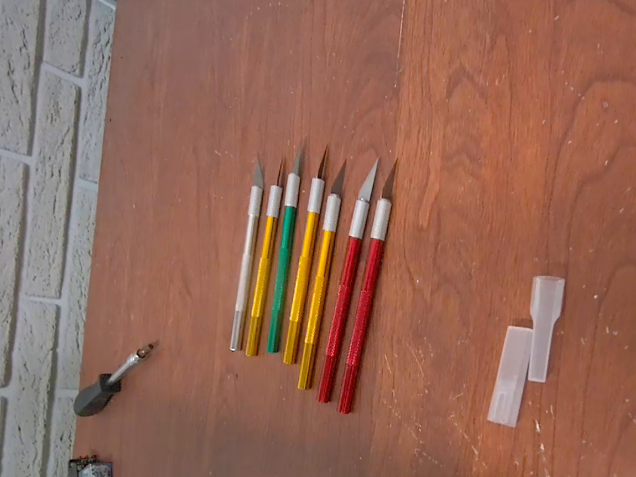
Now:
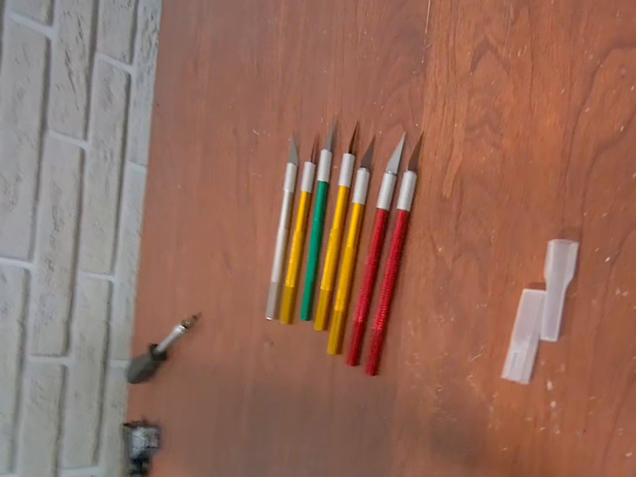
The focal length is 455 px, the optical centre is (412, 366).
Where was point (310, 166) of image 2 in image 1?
[276, 190]
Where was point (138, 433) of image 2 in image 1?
[88, 471]
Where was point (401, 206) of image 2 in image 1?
[375, 235]
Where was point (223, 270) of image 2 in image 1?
[182, 297]
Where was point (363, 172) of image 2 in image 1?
[333, 198]
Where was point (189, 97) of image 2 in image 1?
[145, 113]
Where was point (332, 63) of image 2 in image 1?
[298, 83]
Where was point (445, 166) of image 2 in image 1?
[421, 195]
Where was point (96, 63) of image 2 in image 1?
[42, 75]
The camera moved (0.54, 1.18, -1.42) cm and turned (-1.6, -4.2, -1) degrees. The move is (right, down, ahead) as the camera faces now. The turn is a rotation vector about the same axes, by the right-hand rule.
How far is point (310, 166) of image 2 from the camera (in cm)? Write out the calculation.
In image 1: (276, 190)
Lens distortion: small, but non-square pixels can throw off triangulation
Depth ≈ 33.0 cm
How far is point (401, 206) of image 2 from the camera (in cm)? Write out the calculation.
In image 1: (375, 235)
Lens distortion: small, but non-square pixels can throw off triangulation
Depth ≈ 26.3 cm
